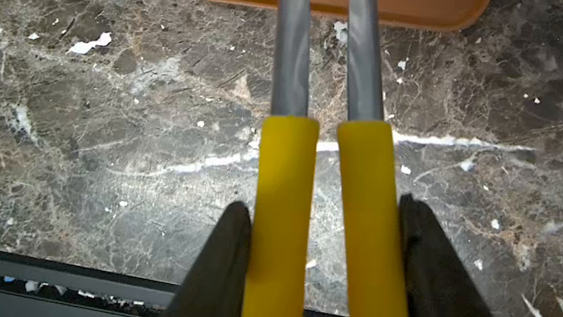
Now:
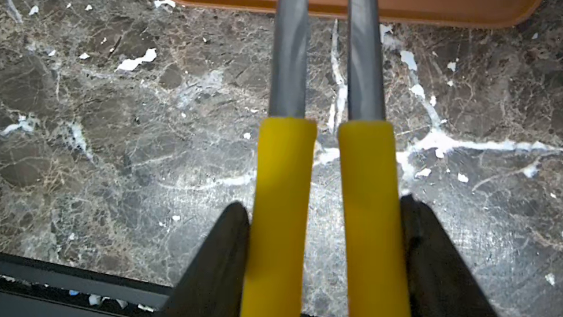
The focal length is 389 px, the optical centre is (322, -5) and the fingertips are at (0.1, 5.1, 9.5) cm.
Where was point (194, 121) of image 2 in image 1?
[147, 107]
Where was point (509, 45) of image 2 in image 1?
[455, 48]
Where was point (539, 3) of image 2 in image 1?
[484, 10]
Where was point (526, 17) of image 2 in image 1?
[471, 22]
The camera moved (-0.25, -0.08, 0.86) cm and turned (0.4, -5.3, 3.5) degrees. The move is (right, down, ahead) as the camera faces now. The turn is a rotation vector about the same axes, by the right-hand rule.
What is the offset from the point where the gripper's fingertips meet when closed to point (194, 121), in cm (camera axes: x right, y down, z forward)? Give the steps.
In image 1: (147, 107)
Lens distortion: small
Corrected for the turn = (147, 107) rotated by (-0.4, 5.3, -3.5) degrees = (195, 115)
Shift in y = 115 - 121 = -6 px, too small to triangulate
Estimated depth: about 27.4 cm
Right of the camera: about -9.0 cm
Down from the camera: about 8.3 cm
From the fingertips = (right, down, depth) - fingertips = (-9.0, 8.3, 27.4) - (0.1, 5.1, 9.5) = (-9.1, 3.2, 17.9) cm
Between the fingers? no
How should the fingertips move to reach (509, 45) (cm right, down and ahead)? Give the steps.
In image 1: (455, 48)
Lens distortion: small
Corrected for the turn = (455, 48) rotated by (-0.4, 5.3, -3.5) degrees = (500, 43)
Shift in x = 500 - 509 = -9 px, too small to triangulate
Estimated depth: about 25.6 cm
Right of the camera: about 12.3 cm
Down from the camera: about 3.1 cm
From the fingertips = (right, down, depth) - fingertips = (12.3, 3.1, 25.6) - (0.1, 5.1, 9.5) = (12.2, -2.0, 16.1) cm
Between the fingers? no
